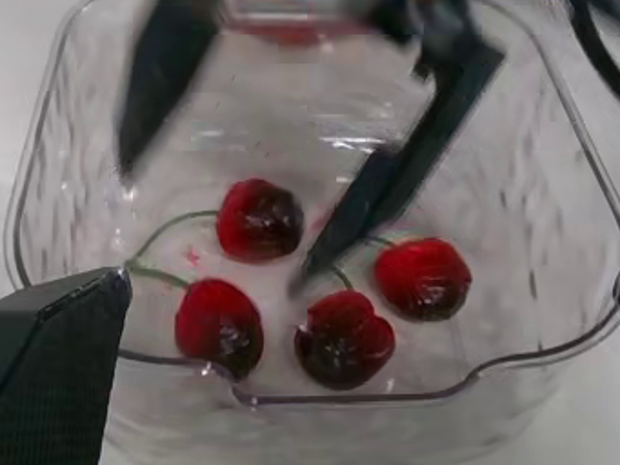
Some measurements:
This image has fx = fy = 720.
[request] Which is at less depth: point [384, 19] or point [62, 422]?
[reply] point [62, 422]
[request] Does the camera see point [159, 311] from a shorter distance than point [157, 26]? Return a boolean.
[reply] false
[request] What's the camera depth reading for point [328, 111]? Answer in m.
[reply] 0.311m
